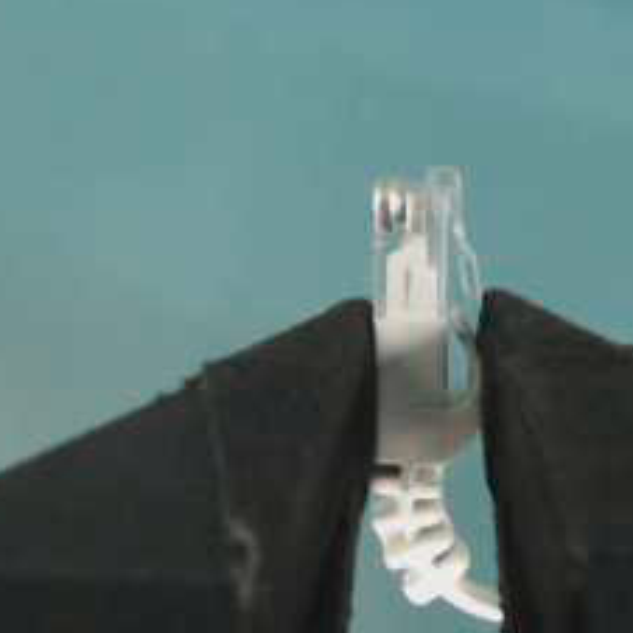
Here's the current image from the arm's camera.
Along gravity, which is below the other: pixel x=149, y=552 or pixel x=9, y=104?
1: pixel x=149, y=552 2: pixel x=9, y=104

2

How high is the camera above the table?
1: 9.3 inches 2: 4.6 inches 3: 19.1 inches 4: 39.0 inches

1

